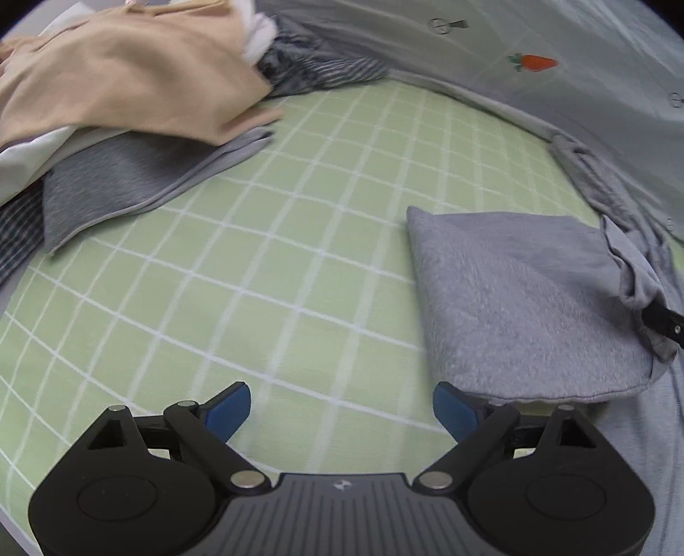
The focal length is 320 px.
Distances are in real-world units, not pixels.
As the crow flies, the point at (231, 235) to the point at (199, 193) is 6cm.
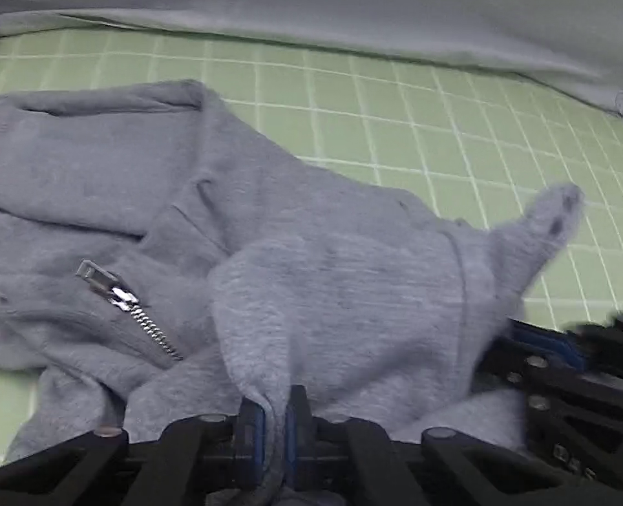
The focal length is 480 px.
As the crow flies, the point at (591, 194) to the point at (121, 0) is 42cm.
